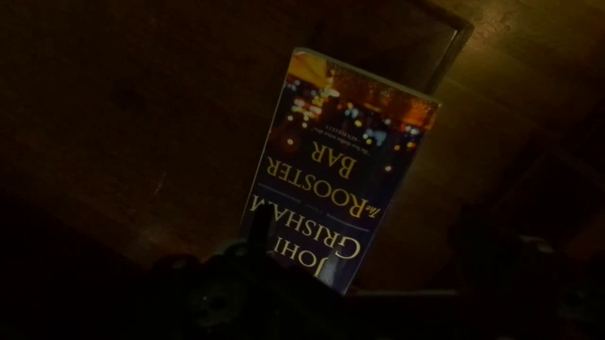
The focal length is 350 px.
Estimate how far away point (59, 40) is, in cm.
30.4
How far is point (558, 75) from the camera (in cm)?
23.0
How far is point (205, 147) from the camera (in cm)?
30.6
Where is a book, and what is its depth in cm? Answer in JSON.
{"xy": [351, 123], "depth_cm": 24.0}
